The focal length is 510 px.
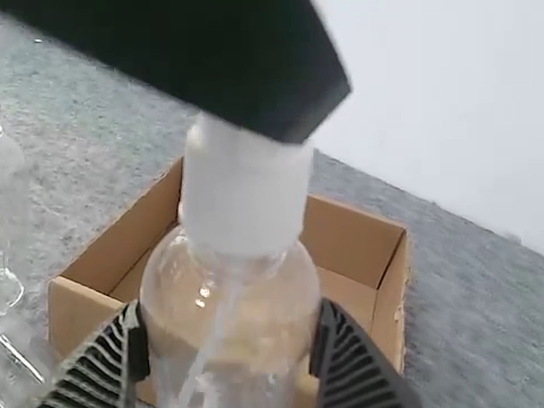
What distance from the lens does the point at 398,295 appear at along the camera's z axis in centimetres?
29.8

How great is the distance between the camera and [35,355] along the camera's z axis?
249 mm

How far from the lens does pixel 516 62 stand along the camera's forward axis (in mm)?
445

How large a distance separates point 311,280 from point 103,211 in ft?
0.879

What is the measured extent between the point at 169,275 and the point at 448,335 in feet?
0.975

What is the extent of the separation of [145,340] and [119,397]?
0.022 m

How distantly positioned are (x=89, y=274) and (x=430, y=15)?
0.366 meters

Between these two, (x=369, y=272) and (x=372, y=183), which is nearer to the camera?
(x=369, y=272)

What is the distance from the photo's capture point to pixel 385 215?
0.477 m

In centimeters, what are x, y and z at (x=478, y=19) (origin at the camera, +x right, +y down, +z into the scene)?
(17.5, -15.6, 44.4)

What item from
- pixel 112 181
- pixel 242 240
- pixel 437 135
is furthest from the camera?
pixel 437 135

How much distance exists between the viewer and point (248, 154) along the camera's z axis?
0.075 m

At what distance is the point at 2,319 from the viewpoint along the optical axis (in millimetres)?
264

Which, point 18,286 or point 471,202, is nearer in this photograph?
point 18,286

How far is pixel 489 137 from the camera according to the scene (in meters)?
0.481

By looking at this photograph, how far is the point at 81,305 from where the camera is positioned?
0.232 metres

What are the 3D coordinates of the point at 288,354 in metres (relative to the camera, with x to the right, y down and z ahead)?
(0.004, 0.033, 0.111)

